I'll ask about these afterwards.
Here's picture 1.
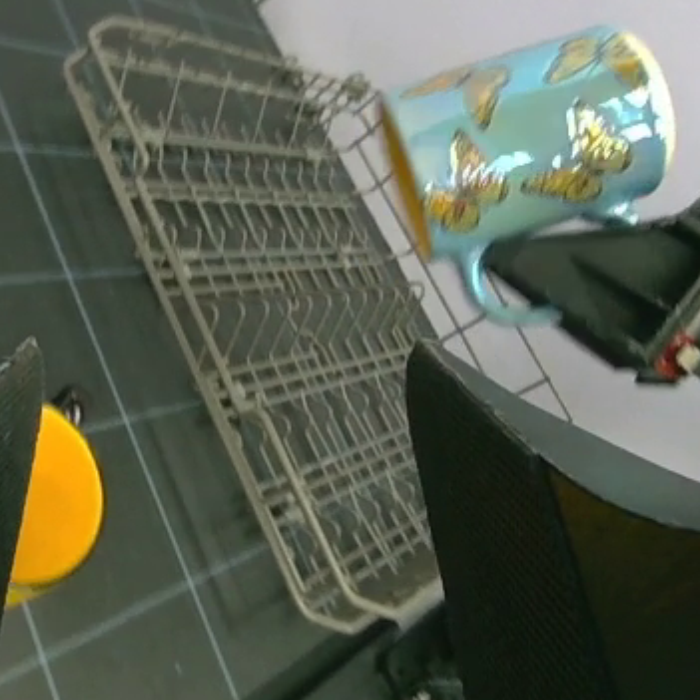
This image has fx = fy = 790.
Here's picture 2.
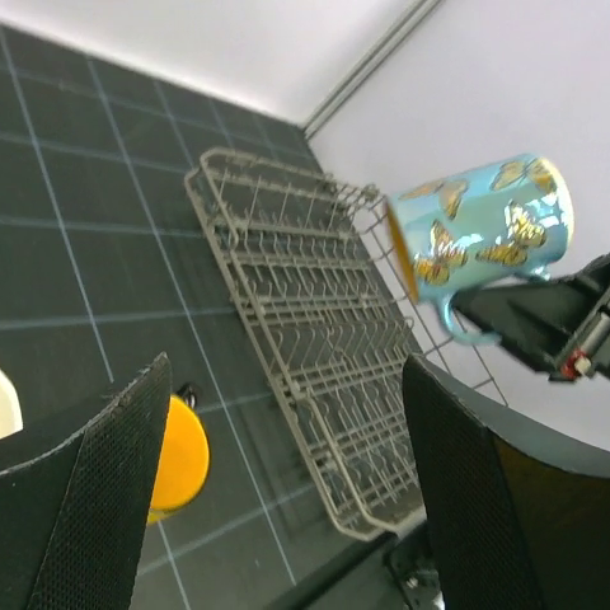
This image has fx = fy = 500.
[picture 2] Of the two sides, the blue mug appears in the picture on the right.
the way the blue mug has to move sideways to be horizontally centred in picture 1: left.
